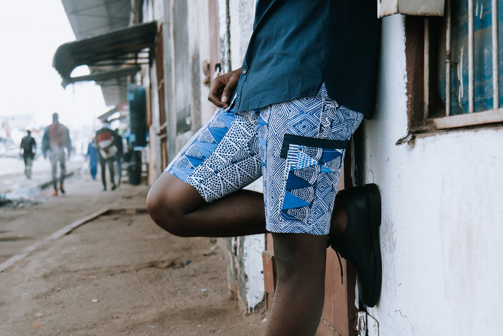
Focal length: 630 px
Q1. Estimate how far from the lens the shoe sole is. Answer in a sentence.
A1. Along the camera's viewing axis, the shoe sole is 1.56 meters out.

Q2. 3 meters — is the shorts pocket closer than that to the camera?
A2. yes

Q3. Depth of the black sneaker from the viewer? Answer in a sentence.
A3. The camera depth at the black sneaker is 1.54 meters.

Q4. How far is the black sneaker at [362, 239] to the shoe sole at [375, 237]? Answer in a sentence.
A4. The real-world distance between the black sneaker at [362, 239] and the shoe sole at [375, 237] is approximately 0.04 meters.

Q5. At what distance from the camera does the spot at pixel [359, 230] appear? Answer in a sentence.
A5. From where the picture was taken, the spot at pixel [359, 230] is about 1.54 meters away.

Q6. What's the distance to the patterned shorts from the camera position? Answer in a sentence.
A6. The patterned shorts appear at a camera distance of 1.43 meters.

